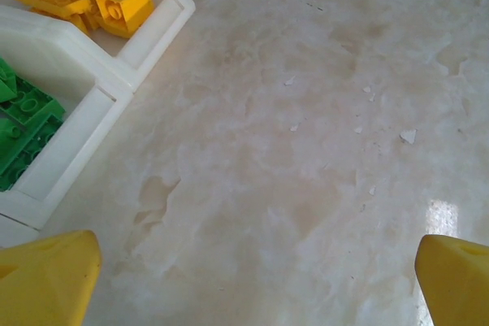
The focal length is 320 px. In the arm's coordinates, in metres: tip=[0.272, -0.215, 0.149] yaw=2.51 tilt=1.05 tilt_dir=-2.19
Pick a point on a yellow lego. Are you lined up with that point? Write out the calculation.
Yellow lego: pixel (57, 1)
Where the gripper would land, going straight down: (259, 304)
Error right in the picture ≈ -0.191 m
Error up in the picture ≈ 0.246 m
Picture right, in the arm's axes = (cos(yaw), sin(yaw)) = (cos(2.51), sin(2.51)) = (-0.807, 0.590)
Picture up, in the arm's axes = (-sin(yaw), cos(yaw)) = (-0.590, -0.807)
Move = error right × picture right + error up × picture up = -0.191 × (-0.807, 0.590) + 0.246 × (-0.590, -0.807) = (0.009, -0.311) m
New position = tip + move = (0.272, -0.215) + (0.009, -0.311) = (0.281, -0.526) m
Length of the move = √(0.009² + (-0.311)²) = 0.311 m
Lined up (within 0.02 m)? 0.311 ≥ 0.02, so no
